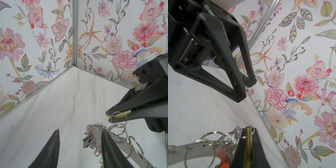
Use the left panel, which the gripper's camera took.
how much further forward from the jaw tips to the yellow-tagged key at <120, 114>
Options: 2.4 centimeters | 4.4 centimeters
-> 2.4 centimeters
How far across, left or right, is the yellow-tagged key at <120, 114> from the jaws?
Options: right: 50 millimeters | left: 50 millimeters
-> right: 50 millimeters
